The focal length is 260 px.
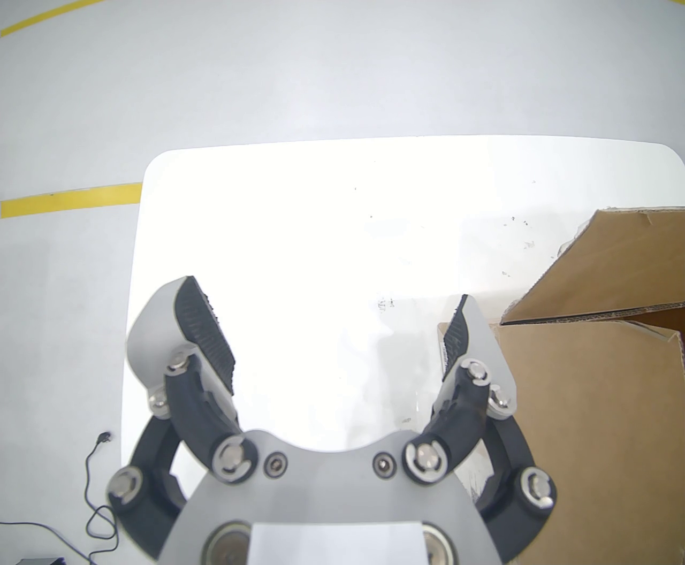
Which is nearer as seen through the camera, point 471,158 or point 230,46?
point 471,158

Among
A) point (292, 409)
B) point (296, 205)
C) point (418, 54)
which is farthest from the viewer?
point (418, 54)

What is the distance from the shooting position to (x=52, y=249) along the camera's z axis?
46.4cm

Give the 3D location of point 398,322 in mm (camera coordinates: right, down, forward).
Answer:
(95, 54, 366)

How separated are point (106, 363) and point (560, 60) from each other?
3.719ft

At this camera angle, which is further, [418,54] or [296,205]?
[418,54]

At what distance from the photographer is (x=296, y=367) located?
0.35m

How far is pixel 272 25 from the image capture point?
1.908 feet

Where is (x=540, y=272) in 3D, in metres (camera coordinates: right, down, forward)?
(0.332, -0.020, 0.395)

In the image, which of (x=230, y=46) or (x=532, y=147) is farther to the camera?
(x=230, y=46)

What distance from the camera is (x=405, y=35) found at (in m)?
0.56

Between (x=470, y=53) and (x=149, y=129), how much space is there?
0.72m

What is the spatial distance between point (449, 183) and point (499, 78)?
317 millimetres

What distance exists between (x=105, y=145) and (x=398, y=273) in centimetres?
65.6

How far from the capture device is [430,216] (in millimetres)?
421

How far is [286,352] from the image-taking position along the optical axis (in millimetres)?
354

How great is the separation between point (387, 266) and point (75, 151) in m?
0.70

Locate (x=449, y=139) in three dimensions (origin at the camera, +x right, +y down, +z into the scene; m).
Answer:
(0.207, -0.258, 0.442)

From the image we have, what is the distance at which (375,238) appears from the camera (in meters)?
0.41

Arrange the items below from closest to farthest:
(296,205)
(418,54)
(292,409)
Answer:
(292,409) → (296,205) → (418,54)

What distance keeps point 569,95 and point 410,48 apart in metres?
0.36

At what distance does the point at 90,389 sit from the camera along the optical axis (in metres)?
0.39

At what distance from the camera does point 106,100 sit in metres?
0.54
